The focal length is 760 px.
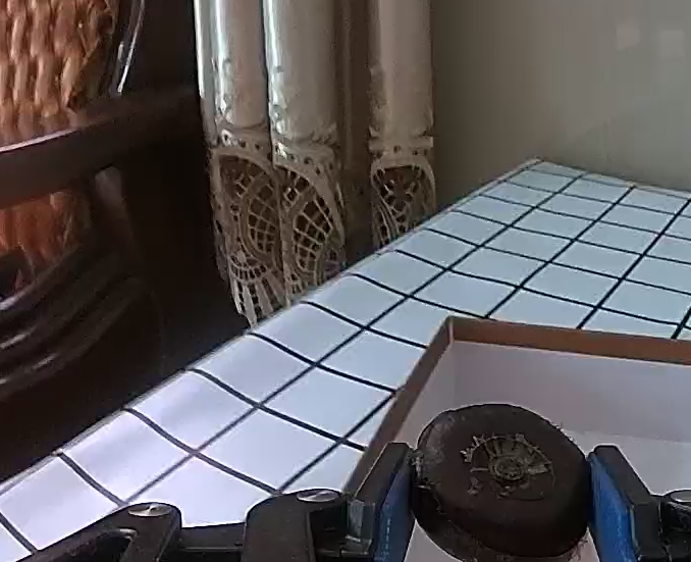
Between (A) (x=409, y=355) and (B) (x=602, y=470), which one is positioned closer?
(B) (x=602, y=470)

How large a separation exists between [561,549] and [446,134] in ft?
1.946

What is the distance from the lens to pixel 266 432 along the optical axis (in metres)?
0.312

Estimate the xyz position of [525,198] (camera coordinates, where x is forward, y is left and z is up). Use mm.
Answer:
(547, -131, 61)

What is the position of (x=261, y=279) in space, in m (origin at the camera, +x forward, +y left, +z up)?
(0.680, 0.076, 0.001)

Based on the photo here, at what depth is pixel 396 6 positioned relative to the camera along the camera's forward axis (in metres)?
0.586

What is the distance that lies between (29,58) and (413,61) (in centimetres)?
44.2

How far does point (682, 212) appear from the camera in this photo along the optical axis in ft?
1.649

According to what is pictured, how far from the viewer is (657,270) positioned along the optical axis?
1.375ft

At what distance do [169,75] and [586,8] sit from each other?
380 mm

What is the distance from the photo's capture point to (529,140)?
63.7cm

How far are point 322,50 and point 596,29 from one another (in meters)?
0.220

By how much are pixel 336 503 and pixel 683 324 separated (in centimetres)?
30.4

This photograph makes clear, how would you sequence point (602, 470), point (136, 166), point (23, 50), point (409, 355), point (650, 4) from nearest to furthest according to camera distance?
point (602, 470), point (409, 355), point (650, 4), point (136, 166), point (23, 50)

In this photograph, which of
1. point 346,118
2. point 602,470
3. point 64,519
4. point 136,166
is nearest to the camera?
point 602,470

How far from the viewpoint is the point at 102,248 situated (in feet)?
2.369

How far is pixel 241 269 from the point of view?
69.1 cm

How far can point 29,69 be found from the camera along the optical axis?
76.4cm

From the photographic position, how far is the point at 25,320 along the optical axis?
665 mm

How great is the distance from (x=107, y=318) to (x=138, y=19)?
27.9cm

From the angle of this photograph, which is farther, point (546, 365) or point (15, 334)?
point (15, 334)

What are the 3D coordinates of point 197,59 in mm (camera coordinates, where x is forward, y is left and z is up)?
(689, 145, 205)
